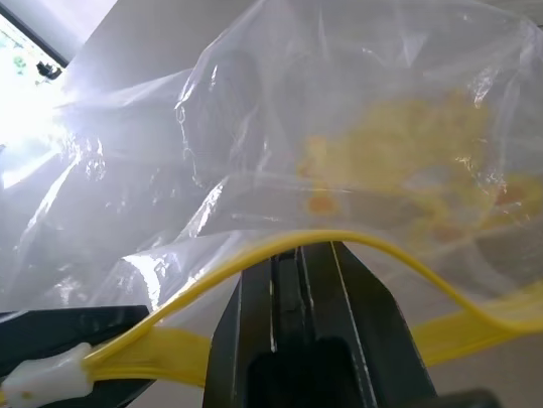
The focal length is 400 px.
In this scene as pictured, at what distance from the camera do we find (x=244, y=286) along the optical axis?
75mm

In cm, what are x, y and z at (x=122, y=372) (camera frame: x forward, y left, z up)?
(7.0, 2.7, -3.1)

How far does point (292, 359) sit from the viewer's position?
62 mm

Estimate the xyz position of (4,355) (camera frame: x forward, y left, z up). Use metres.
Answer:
(0.071, 0.050, -0.028)

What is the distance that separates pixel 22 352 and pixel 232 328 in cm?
4.1

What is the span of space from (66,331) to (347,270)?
0.06m

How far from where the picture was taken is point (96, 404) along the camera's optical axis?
2.74 inches

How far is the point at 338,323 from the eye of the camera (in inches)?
2.45

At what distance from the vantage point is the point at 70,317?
7.4cm

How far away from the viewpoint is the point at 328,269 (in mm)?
72

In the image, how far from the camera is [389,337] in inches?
2.39

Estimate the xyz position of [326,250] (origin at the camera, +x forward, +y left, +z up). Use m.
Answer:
(0.078, -0.011, -0.009)

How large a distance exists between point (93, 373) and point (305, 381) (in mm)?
38

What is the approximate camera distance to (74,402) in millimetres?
68

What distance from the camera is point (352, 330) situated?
0.201ft
